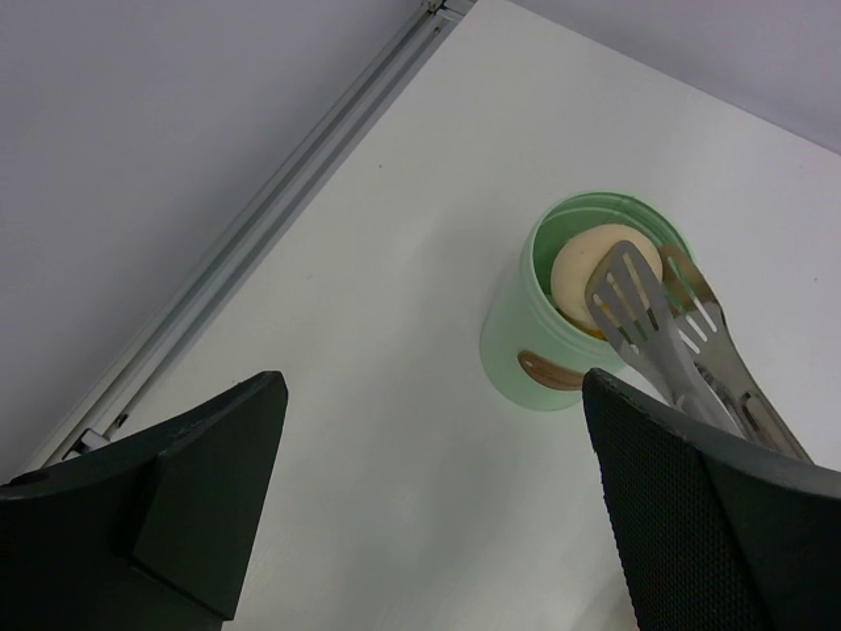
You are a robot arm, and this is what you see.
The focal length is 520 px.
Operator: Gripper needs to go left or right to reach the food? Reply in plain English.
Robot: To bring the tool in line with the food, nudge it right.
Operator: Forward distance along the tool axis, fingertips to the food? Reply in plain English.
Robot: Ignoring sideways offset, the food is ahead of the fingertips along the approach axis by 11.2 centimeters.
